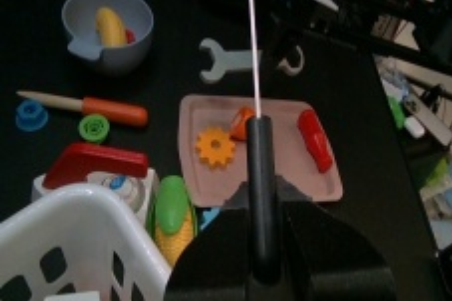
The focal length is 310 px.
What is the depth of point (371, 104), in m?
0.58
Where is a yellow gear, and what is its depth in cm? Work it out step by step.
Position in the image: (216, 148)
Edge pixels: (196, 148), (233, 148)
Apparent size = 233 - 196 = 37 px
Real size ≈ 4.8 cm
Distance from the camera = focal length × real size / apparent size = 310 × 4.8 / 37 = 40.2 cm
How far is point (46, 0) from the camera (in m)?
0.46
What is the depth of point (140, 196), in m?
0.30
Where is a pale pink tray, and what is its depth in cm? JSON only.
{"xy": [293, 162], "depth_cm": 44.0}
